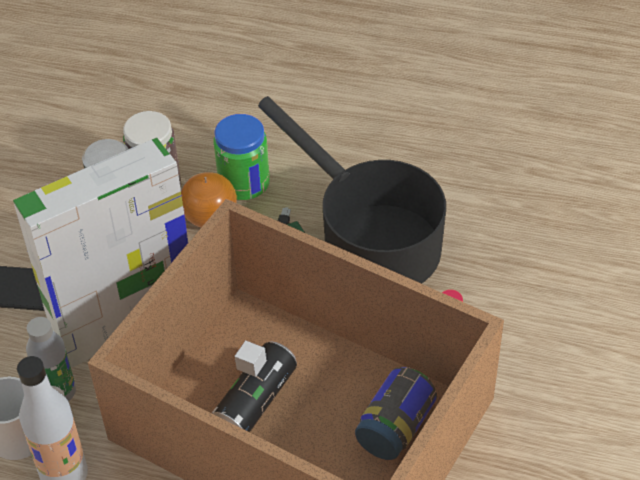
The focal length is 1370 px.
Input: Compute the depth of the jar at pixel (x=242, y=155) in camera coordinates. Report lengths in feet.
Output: Approx. 6.3 ft
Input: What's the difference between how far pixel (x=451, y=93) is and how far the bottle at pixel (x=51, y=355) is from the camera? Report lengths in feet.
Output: Approx. 1.4 ft
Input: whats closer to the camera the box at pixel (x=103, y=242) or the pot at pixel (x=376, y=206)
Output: The box
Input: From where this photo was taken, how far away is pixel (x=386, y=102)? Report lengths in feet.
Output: Approx. 7.0 ft
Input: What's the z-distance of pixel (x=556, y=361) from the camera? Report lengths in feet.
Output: Approx. 5.9 ft
